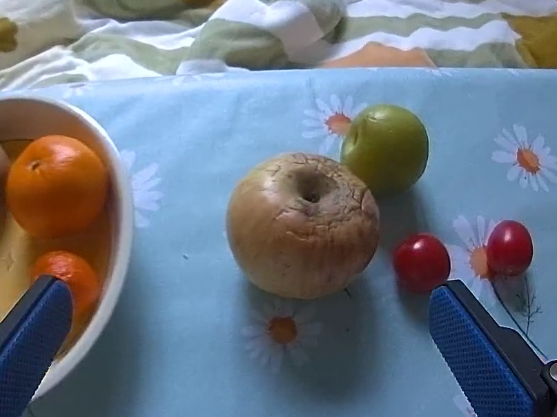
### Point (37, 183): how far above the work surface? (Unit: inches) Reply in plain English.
Point (37, 183) is 2.1 inches above the work surface.

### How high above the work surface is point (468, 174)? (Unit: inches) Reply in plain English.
Measured up from the work surface, point (468, 174) is at 0.0 inches.

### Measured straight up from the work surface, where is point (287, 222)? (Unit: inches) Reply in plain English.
Relative to the work surface, the height of point (287, 222) is 2.4 inches.

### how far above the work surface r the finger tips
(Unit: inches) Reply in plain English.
The fingertips are 3.7 inches off the work surface.

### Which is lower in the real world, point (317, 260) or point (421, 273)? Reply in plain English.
The one that's lower is point (421, 273).

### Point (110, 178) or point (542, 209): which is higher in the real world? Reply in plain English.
The one that's higher is point (110, 178).

